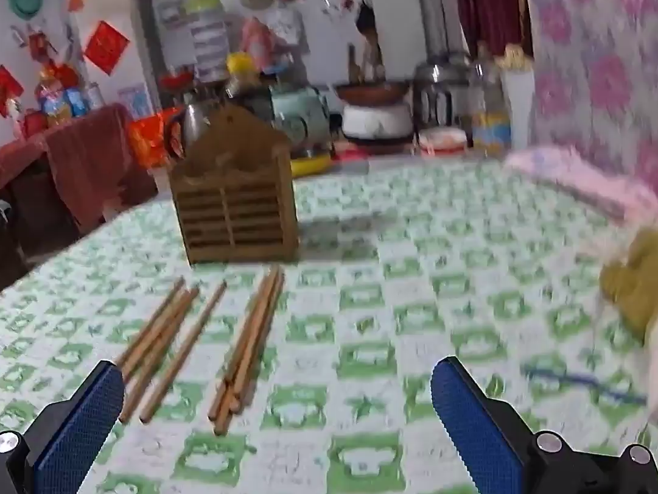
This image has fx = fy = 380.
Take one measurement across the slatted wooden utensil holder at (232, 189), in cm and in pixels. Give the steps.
True span: about 20.0 cm
Edge pixels: (224, 107), (239, 260)
Span in the image = sqrt((239 - 224)^2 + (260 - 107)^2) = 154 px
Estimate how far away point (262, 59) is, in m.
2.18
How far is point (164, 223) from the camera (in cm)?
68.2
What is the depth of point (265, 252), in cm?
45.4
